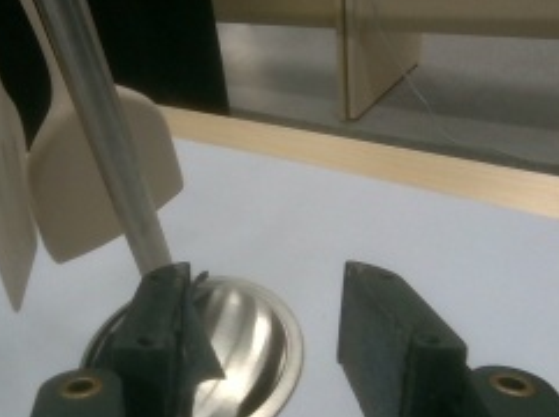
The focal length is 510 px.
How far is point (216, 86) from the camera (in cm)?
151.9
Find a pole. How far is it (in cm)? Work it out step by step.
Location: (103, 140)
Edges: (83, 134), (127, 118)
Size in pixels = sqrt((127 - 83)^2 + (134 - 118)^2) = 47 px
True size: about 2.0 cm
Depth = focal length * true size / size in pixels = 510 * 2.0 / 47 = 21.7 cm
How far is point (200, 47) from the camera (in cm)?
143.1
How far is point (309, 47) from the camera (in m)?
2.449
